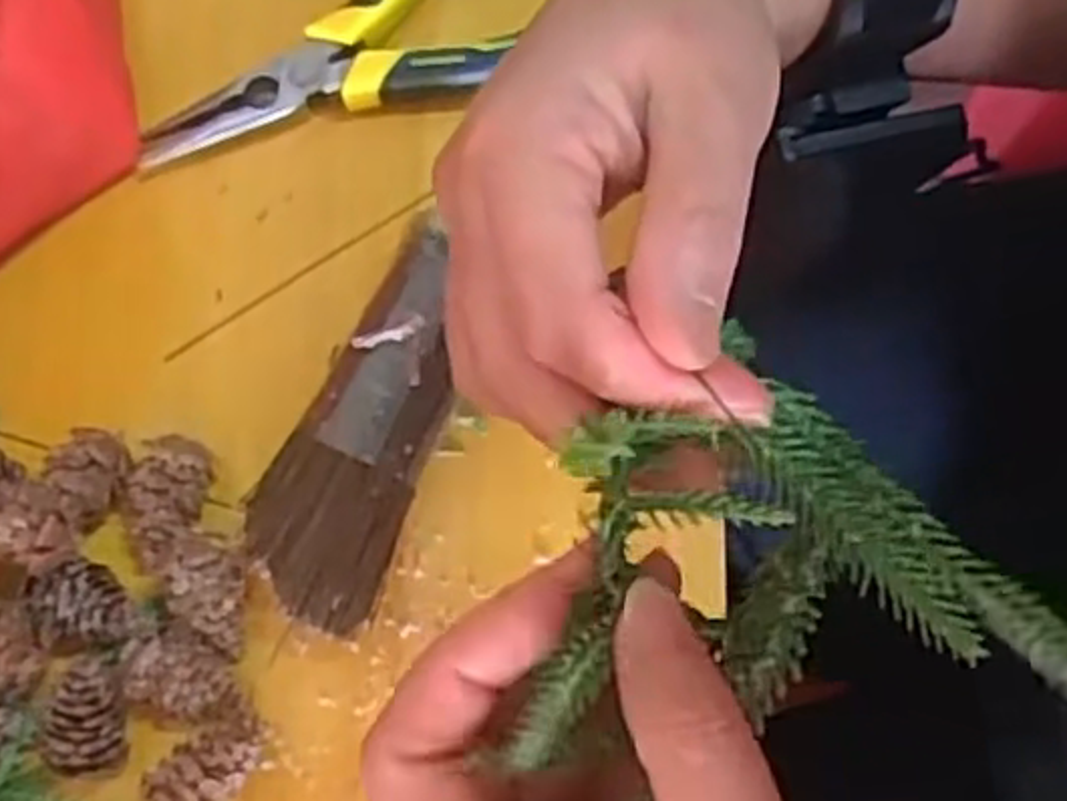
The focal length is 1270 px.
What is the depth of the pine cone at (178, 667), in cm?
35.1
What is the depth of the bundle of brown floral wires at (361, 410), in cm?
36.9
